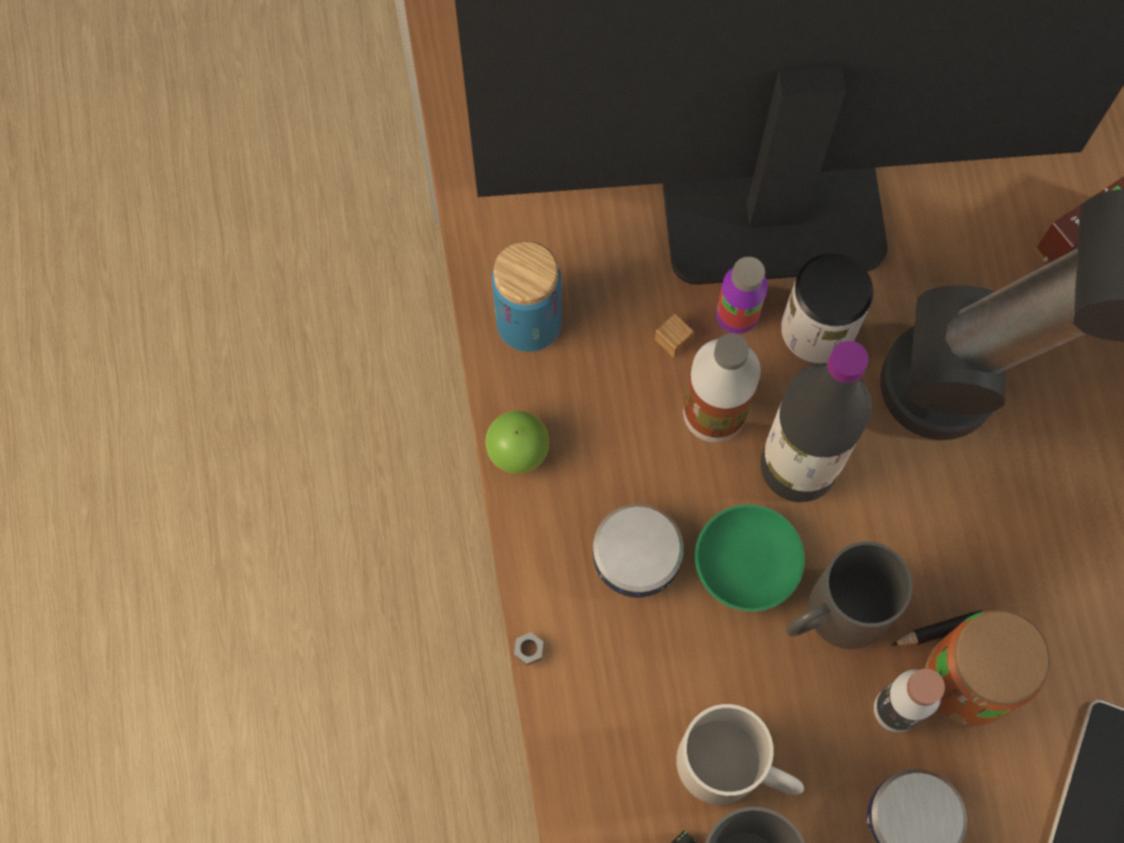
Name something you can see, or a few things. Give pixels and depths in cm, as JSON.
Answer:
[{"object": "marker", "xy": [933, 630], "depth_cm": 155.1}, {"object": "nut", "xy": [533, 658], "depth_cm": 154.5}]

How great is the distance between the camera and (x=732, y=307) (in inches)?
63.02

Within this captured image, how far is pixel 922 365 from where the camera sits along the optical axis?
1.521 metres

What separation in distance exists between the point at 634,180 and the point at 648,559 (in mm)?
371

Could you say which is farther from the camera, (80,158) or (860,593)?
(80,158)

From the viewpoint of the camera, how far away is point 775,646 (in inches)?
61.47

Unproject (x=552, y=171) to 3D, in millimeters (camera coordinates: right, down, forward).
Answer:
(-9, -239, 1587)

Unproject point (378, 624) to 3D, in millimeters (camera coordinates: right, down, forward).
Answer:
(-250, 276, 2259)

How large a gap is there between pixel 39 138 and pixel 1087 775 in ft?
5.785

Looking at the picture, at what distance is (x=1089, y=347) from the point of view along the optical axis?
5.425 ft

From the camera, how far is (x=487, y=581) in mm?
2277

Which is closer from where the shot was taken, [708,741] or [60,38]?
[708,741]

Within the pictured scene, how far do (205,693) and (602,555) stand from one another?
0.886 meters

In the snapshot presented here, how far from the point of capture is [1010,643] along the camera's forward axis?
143.6 cm

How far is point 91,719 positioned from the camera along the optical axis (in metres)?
2.220

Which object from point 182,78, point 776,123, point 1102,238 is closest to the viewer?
point 1102,238

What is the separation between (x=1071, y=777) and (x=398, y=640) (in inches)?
39.70

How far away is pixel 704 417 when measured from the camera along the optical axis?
1.563 m
